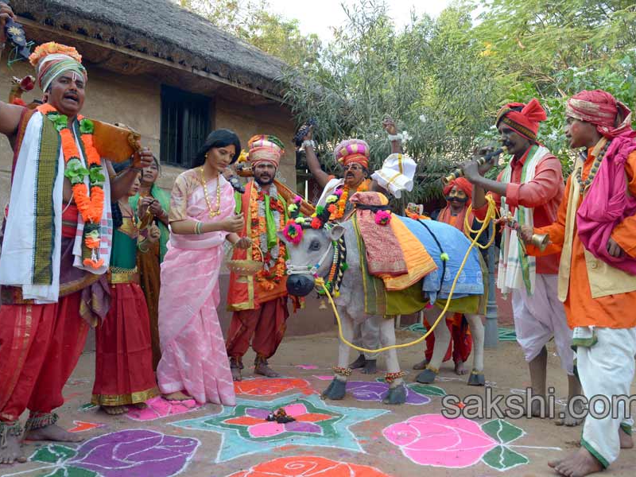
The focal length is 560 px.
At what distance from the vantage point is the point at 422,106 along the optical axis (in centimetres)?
917

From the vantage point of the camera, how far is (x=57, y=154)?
136 inches

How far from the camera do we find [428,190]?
9.38m

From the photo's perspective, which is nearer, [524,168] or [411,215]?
[524,168]

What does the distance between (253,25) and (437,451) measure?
2734 cm

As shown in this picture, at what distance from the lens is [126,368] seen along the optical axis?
427 centimetres

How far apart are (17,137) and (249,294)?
2591 mm

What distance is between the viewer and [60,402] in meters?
3.64

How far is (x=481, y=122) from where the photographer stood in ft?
30.3

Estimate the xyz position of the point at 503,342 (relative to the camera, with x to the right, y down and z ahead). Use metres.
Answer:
(2.88, 1.61, 8.58)

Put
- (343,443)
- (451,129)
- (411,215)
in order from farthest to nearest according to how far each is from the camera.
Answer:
(451,129)
(411,215)
(343,443)

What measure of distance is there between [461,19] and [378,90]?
16295mm

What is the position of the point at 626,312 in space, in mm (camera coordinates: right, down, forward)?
(1776, 424, 3173)

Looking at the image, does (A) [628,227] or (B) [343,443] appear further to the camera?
(B) [343,443]

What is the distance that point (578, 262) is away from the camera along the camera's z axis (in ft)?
11.3

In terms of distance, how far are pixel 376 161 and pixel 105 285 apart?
17.3 feet

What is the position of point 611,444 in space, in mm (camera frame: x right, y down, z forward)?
(1678, 1174, 3145)

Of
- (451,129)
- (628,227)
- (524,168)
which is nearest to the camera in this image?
(628,227)

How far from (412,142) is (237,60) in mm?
2887

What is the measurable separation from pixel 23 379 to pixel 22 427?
741mm

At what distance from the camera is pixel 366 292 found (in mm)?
4615

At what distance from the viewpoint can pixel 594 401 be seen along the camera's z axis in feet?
10.4

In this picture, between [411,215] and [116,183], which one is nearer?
[116,183]
